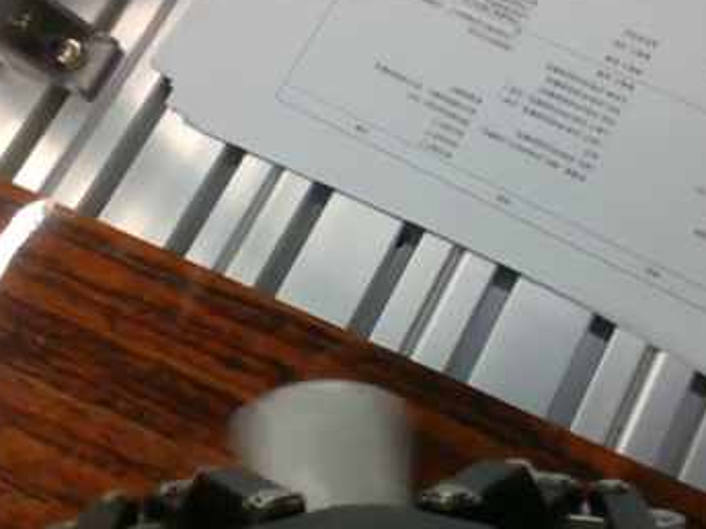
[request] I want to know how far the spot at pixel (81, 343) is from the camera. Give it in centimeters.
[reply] Roughly 35.5 cm
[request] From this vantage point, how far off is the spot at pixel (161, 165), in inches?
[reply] Roughly 14.6 in
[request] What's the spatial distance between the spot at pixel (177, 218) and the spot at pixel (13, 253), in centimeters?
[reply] Roughly 6.5 cm
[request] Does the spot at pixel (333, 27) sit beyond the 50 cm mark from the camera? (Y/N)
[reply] N
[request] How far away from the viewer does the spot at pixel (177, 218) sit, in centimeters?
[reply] Roughly 36.5 cm
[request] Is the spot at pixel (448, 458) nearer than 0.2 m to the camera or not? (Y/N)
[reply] N
